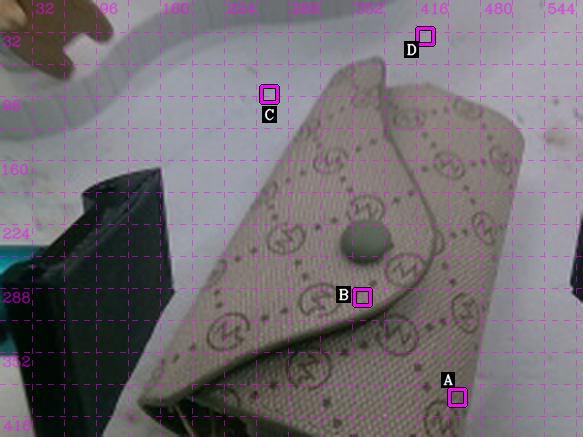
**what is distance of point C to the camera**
19.2 cm

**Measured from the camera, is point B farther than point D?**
No

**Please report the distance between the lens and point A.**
10.8 cm

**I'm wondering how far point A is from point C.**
12.2 cm

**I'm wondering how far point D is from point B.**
14.0 cm

